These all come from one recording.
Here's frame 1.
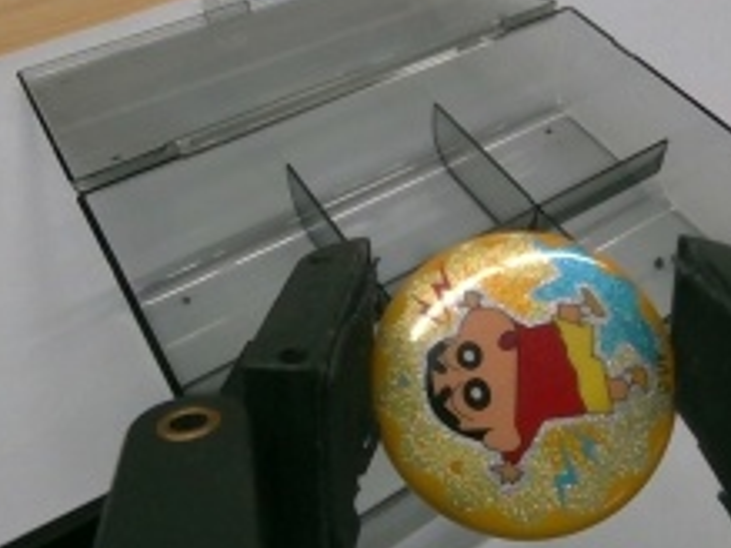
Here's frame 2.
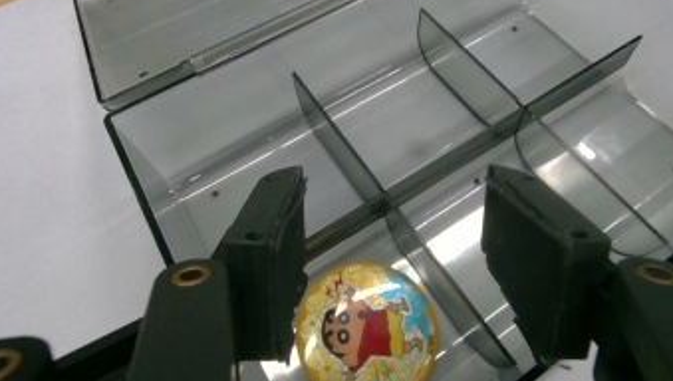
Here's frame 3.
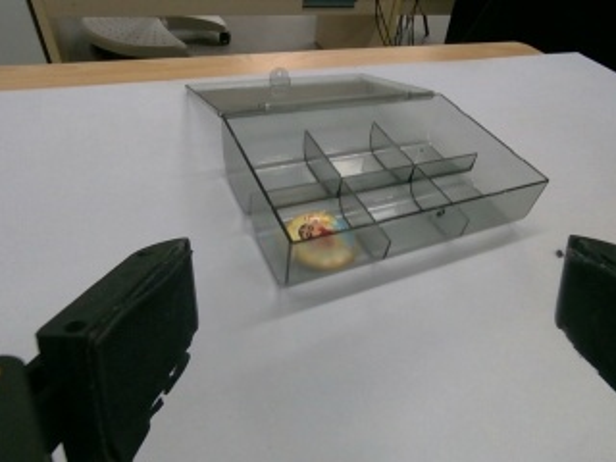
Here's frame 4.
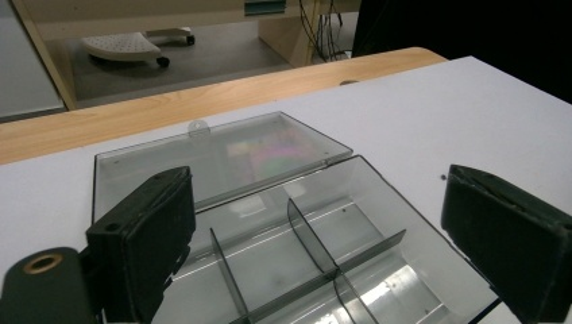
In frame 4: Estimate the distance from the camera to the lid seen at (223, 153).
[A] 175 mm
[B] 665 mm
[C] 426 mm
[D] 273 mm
[D] 273 mm

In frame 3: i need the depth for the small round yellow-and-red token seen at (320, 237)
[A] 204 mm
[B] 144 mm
[A] 204 mm

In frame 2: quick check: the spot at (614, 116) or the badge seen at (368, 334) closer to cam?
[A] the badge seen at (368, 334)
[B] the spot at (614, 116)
[A] the badge seen at (368, 334)

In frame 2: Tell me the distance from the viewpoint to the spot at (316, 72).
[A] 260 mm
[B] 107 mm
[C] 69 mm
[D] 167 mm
[D] 167 mm

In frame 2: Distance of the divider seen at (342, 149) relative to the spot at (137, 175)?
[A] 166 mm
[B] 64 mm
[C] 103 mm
[B] 64 mm

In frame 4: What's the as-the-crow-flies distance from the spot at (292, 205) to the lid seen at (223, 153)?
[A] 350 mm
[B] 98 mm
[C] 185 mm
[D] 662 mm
[B] 98 mm

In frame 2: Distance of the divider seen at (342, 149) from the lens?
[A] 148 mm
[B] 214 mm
[A] 148 mm

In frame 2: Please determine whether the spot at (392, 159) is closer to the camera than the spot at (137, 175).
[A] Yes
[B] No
[B] No

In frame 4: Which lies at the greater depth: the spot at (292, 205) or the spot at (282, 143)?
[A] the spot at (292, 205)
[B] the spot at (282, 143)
[B] the spot at (282, 143)

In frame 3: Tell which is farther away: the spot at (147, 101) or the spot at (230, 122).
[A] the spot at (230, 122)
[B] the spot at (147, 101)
[B] the spot at (147, 101)

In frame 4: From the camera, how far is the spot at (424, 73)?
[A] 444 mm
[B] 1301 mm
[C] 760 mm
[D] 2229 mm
[A] 444 mm

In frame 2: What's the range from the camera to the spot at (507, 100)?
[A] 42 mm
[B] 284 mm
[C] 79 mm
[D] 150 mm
[D] 150 mm

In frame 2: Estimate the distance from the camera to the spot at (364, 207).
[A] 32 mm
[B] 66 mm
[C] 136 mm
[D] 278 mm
[C] 136 mm

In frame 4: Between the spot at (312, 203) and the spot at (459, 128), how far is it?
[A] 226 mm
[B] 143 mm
[A] 226 mm

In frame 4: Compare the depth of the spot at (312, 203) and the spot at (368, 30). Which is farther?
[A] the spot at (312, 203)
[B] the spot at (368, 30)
[B] the spot at (368, 30)

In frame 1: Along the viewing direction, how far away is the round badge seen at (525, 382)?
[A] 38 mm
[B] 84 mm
[B] 84 mm

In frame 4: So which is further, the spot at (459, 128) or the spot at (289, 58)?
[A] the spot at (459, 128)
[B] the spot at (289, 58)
[B] the spot at (289, 58)

